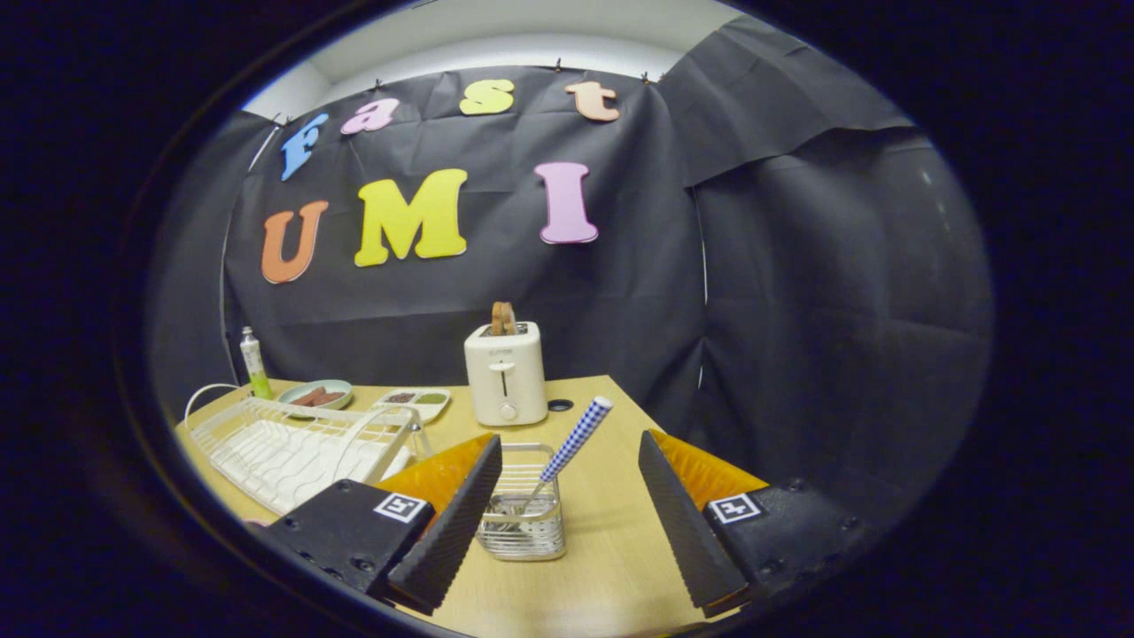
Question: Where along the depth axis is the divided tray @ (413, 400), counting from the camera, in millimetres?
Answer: about 516 millimetres

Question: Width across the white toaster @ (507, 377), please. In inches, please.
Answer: about 4.7 inches

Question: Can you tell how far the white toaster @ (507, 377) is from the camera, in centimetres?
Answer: about 41.2 centimetres

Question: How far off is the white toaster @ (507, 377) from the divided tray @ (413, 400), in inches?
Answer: about 11.0 inches

